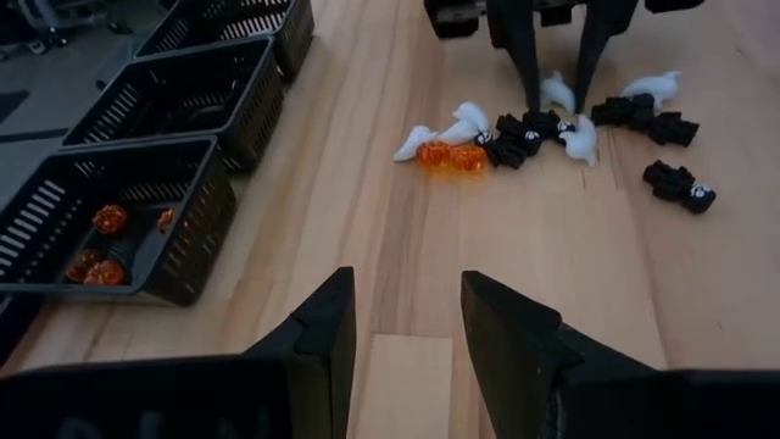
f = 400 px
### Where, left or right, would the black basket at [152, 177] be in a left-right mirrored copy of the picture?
right

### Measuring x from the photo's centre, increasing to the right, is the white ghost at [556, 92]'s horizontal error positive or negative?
positive

